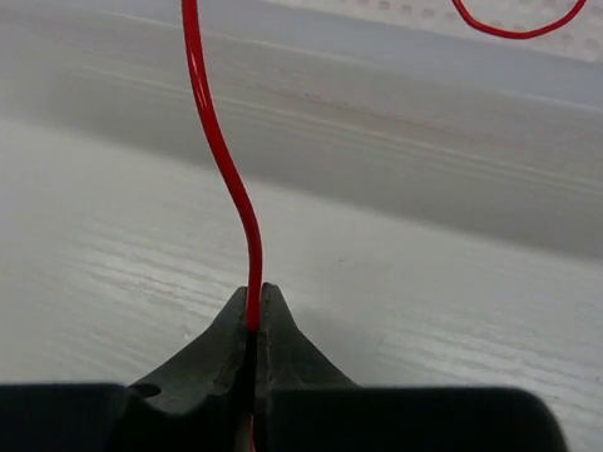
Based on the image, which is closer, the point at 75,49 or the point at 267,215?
the point at 267,215

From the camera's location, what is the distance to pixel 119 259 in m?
0.201

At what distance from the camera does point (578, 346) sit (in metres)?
0.183

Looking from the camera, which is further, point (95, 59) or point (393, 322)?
point (95, 59)

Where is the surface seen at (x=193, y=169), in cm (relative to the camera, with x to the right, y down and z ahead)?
(-4.6, -2.4, 20.8)

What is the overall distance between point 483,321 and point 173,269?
121 millimetres

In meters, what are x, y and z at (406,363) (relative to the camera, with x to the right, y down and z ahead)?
(0.039, 0.051, 0.185)

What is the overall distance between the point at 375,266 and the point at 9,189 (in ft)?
0.530

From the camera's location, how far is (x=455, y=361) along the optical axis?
18.4cm

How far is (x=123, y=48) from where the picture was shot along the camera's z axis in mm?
218

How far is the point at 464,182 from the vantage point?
199 millimetres

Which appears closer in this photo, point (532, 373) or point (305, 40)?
point (305, 40)

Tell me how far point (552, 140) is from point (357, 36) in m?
0.120

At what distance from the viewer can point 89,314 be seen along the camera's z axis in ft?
0.643

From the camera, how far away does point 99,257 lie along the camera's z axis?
0.201 m

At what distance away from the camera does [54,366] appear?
19.2cm

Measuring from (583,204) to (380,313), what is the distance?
89 millimetres
